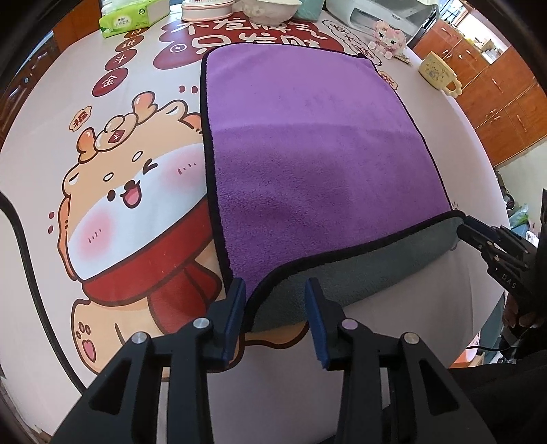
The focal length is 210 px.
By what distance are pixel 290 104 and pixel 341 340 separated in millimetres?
205

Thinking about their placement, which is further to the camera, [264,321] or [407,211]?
[407,211]

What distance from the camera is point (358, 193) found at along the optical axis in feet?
0.57

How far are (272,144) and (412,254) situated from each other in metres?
0.16

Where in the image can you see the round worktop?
[461,170]

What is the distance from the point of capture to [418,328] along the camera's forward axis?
0.16 m

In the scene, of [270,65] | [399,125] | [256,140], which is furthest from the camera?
[399,125]

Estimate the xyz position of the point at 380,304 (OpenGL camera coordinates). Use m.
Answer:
(0.095, -0.065, -0.159)

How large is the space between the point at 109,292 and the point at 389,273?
225mm

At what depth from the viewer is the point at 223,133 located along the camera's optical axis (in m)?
0.16

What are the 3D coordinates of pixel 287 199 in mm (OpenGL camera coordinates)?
(12, 24, -159)

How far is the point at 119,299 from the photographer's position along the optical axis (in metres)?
0.12

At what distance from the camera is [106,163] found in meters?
0.14

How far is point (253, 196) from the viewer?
15.4 cm

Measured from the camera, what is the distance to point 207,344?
0.07 m

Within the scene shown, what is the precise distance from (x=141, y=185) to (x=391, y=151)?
254mm

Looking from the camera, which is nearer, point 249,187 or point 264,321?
point 264,321

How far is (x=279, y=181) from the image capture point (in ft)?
0.53
